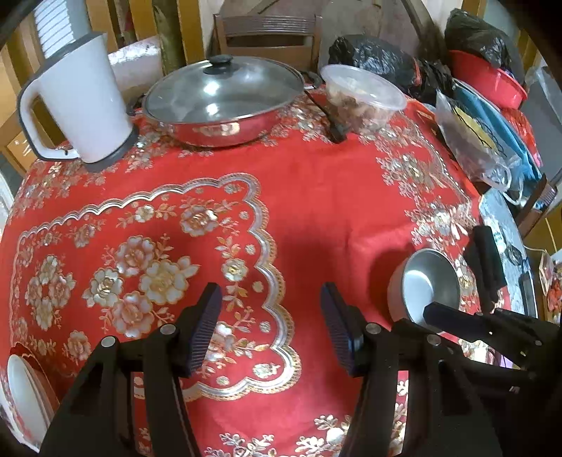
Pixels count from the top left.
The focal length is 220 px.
the spot at 405,160 z-depth (cm):
34
the spot at 229,177 compared to the lidded steel pan, nearer:
spot at 229,177
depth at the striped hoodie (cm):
not found
